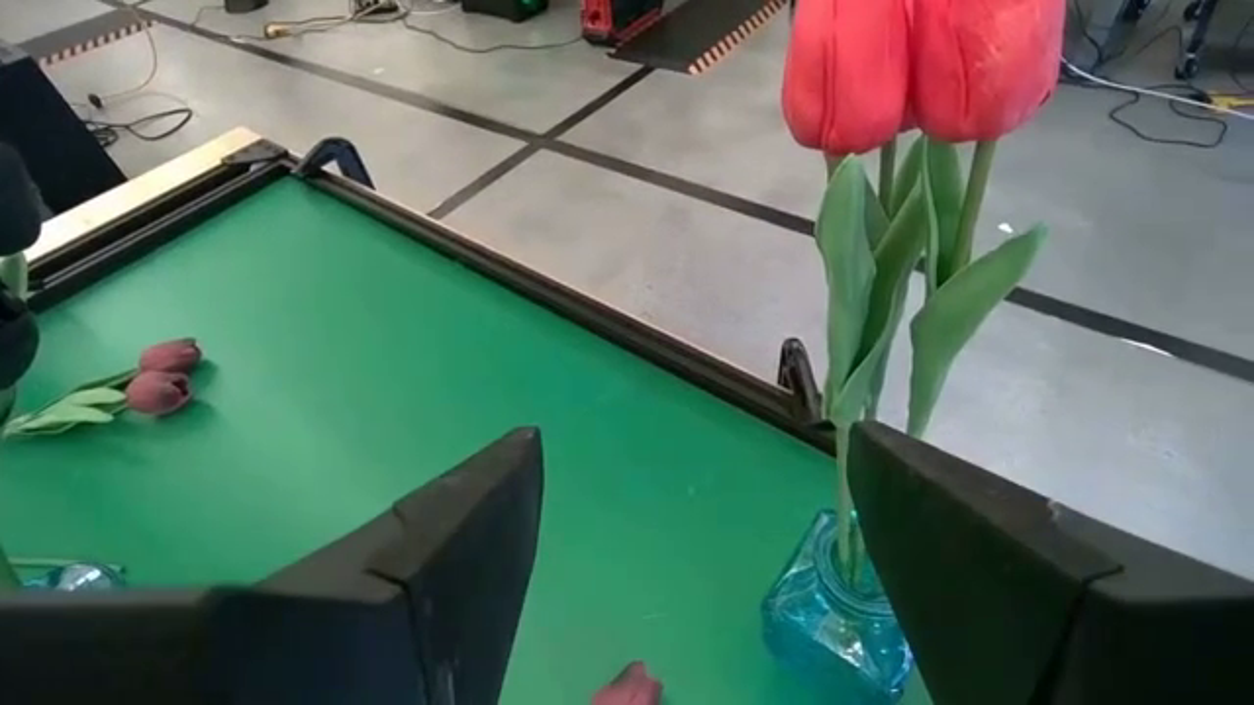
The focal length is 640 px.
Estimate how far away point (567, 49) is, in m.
2.937
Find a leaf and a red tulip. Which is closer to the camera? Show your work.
Leaf: at (843, 214), depth ≈ 17.4 cm
Red tulip: at (986, 42), depth ≈ 13.8 cm
Compare the depths: 13.8 < 17.4
Closer: red tulip
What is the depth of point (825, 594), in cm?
28.3
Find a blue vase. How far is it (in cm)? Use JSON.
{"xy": [833, 635], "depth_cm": 27.5}
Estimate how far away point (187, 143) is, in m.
2.651
